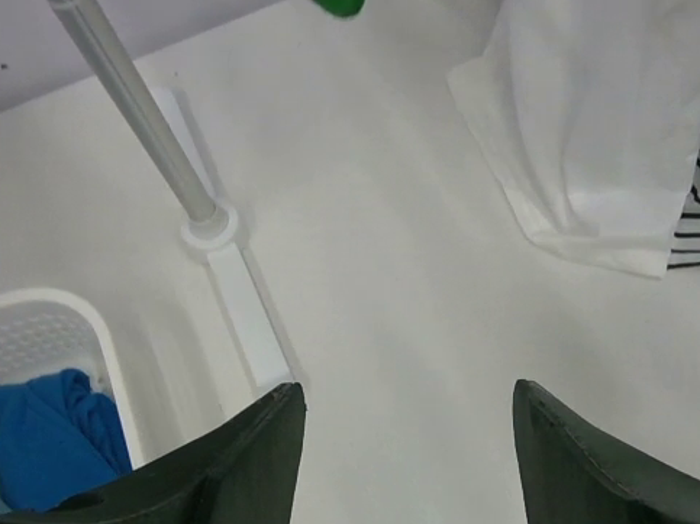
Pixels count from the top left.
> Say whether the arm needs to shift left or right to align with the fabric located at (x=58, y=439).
My answer: left.
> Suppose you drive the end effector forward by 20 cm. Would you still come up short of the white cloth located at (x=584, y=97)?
Yep.
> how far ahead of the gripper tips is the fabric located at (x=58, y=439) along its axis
Roughly 123 mm.
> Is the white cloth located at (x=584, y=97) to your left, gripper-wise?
Nope.
